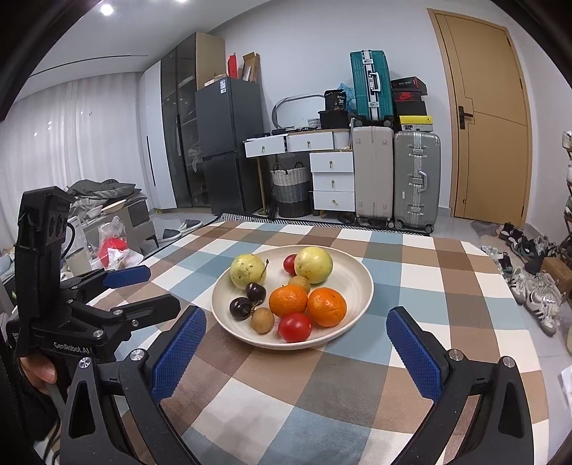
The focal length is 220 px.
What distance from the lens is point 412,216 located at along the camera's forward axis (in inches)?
68.83

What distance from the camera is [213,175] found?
8.013 feet

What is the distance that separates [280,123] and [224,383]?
269.8 centimetres

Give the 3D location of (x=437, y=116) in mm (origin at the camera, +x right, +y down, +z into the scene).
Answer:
(1634, -1514, 1816)

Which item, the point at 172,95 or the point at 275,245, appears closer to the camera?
the point at 275,245

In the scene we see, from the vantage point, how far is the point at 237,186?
232.8cm

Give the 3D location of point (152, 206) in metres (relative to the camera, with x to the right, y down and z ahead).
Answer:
(-2.741, -0.774, 3.470)

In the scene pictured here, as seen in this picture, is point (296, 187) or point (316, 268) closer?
point (316, 268)

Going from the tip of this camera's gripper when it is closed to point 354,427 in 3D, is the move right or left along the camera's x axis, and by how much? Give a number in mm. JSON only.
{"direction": "right", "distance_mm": 48}

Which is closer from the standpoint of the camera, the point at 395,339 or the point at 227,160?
the point at 395,339

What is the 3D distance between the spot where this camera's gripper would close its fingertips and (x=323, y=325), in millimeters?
124

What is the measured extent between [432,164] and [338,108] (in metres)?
0.942

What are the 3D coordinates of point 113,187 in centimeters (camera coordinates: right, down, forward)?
(-168.3, -55.2, 143.3)

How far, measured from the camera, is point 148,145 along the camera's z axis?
2.845m

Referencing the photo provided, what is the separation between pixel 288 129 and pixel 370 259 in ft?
6.551

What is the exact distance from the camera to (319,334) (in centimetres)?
23.7

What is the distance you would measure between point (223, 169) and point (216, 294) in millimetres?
2345

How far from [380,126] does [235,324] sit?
187.2 cm

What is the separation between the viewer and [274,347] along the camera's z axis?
199mm

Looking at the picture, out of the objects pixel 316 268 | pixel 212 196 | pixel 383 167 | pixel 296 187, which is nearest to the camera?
pixel 316 268

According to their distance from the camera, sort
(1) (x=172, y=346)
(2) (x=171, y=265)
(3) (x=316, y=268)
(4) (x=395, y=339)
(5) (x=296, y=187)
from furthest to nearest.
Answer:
(5) (x=296, y=187) → (2) (x=171, y=265) → (3) (x=316, y=268) → (4) (x=395, y=339) → (1) (x=172, y=346)

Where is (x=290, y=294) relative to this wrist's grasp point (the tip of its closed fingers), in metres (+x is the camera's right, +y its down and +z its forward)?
(-0.009, 0.018, 0.120)

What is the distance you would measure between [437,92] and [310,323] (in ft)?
9.325

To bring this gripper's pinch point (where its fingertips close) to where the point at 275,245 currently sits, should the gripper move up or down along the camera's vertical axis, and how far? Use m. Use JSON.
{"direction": "up", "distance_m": 0.040}

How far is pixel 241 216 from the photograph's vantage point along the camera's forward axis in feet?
7.969

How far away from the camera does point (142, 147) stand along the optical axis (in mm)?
2937

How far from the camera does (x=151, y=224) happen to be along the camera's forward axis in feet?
5.919
